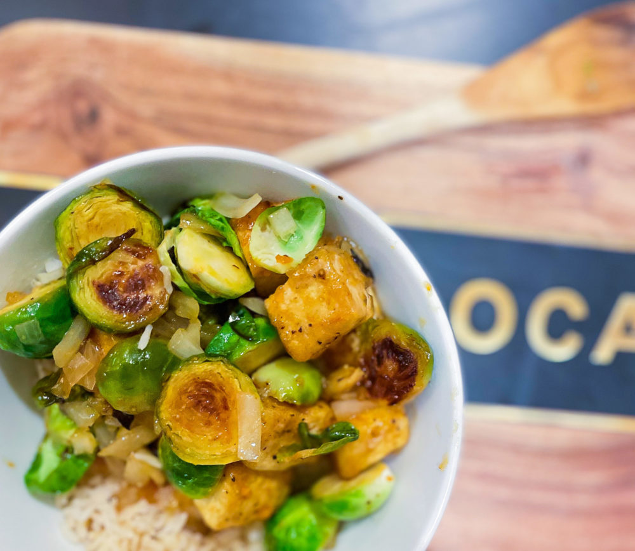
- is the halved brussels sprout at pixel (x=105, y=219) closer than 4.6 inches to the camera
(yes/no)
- No
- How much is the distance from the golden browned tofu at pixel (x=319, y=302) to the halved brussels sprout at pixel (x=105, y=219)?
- 2.6 inches
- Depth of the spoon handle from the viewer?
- 14.7 inches
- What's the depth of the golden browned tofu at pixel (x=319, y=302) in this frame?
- 10.0 inches
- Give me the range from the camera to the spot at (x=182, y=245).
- 9.7 inches
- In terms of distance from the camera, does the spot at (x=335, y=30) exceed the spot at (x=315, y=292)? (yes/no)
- Yes
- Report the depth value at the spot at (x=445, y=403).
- 10.2 inches
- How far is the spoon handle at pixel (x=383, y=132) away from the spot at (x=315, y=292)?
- 5.5 inches
